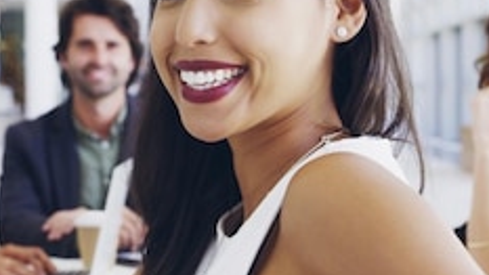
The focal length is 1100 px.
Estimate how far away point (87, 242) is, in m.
2.639
